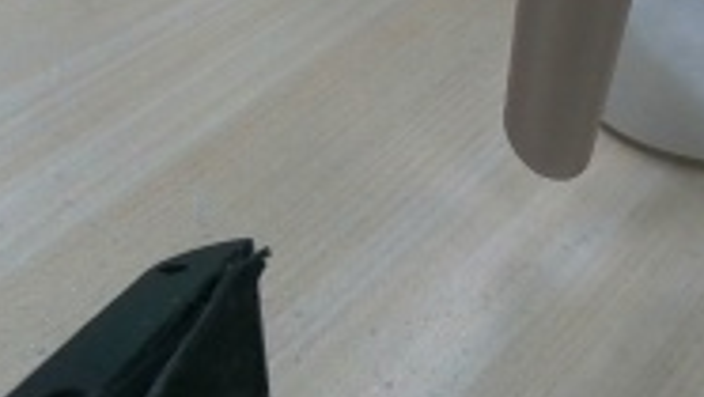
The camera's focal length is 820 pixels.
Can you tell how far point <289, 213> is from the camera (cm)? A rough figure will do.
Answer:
17 centimetres
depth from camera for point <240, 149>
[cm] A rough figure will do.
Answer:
18 centimetres
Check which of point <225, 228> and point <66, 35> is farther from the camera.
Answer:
point <66, 35>
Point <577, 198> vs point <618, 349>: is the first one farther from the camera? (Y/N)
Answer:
Y
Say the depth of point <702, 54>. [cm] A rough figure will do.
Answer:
15 centimetres
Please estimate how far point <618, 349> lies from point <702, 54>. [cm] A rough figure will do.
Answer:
6 centimetres
